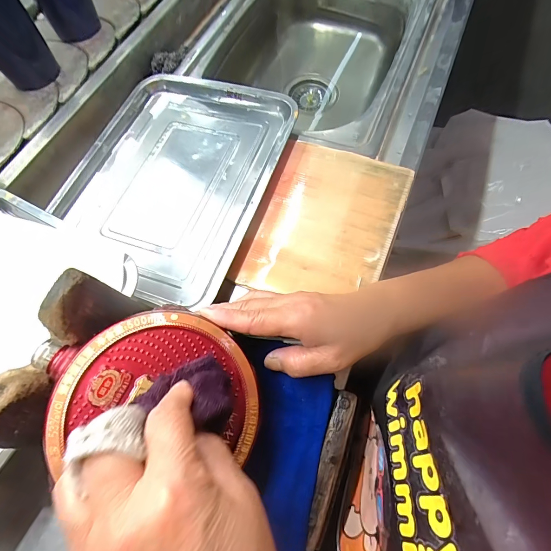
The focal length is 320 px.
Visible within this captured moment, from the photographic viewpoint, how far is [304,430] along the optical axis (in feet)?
0.846

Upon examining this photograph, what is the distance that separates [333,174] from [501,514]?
1.207ft

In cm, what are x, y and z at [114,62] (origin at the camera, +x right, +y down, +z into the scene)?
(-25.6, -33.7, 51.0)

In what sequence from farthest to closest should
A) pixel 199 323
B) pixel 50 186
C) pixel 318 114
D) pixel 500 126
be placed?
pixel 500 126 → pixel 318 114 → pixel 50 186 → pixel 199 323

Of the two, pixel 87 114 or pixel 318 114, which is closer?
pixel 87 114

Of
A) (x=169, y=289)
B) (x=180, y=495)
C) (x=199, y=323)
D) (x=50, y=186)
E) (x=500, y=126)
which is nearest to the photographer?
(x=180, y=495)

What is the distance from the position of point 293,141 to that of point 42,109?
0.383 metres

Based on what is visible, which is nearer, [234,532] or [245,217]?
[234,532]

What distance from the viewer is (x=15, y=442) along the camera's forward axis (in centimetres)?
21.5

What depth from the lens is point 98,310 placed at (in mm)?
247

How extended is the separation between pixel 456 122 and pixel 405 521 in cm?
110.0

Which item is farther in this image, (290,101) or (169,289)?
(290,101)

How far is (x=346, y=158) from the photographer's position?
0.427m

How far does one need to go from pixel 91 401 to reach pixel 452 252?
0.869 meters

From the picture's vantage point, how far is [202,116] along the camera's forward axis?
489 millimetres

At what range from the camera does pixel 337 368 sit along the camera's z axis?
0.242m

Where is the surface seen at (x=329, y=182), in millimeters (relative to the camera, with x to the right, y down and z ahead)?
(69, -119, 414)

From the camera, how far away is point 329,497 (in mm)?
246

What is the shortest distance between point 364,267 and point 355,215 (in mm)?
68

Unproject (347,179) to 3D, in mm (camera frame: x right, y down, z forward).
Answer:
(92, -124, 415)

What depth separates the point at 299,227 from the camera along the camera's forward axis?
0.390m

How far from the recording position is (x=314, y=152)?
0.437 m

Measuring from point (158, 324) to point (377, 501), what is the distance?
20.8 cm
